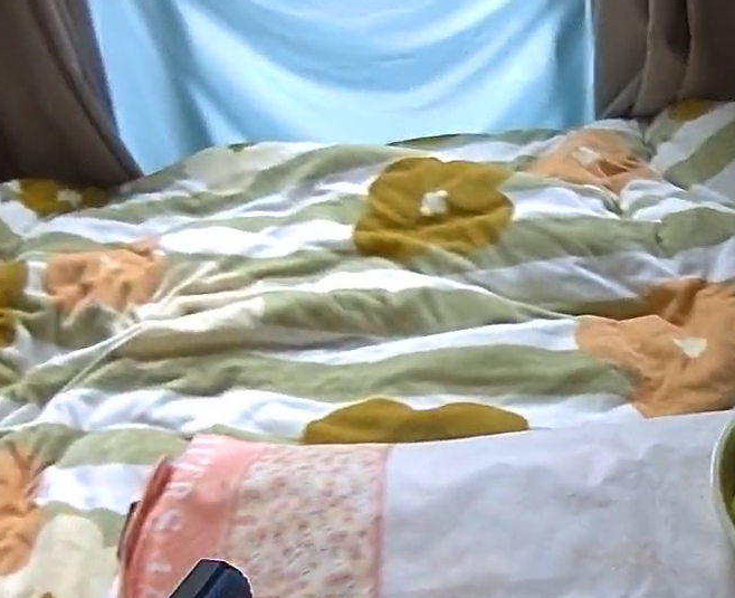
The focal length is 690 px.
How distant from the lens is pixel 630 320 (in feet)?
2.744

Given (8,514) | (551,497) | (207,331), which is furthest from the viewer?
(207,331)

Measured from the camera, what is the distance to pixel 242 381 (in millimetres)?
897

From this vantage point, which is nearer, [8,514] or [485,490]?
[485,490]

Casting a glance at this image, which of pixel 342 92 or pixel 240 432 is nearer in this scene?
pixel 240 432

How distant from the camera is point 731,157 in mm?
1061

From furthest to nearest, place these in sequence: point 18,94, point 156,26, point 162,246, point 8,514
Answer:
point 156,26 > point 18,94 > point 162,246 > point 8,514

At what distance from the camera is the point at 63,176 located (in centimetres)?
155.9

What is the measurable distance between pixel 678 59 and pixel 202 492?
113.0 centimetres

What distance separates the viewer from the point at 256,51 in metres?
1.542

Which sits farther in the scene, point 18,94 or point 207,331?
point 18,94

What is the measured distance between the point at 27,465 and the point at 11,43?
998 millimetres

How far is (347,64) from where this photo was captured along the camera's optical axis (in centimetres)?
154.0

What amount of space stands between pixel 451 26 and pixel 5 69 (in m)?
1.044

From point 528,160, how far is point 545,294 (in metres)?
0.445

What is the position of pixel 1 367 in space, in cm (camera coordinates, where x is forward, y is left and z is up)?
(99.3, 60.0, -8.9)

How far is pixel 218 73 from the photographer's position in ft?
5.159

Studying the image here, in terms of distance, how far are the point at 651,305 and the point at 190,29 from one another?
48.86 inches

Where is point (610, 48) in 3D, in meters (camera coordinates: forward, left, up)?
(1.268, -0.464, 0.520)

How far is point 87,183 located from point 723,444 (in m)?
1.565

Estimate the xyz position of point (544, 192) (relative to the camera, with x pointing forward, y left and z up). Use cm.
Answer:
(100.1, -26.1, 16.3)

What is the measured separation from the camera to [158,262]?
1132 mm

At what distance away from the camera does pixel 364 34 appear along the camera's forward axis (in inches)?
59.23
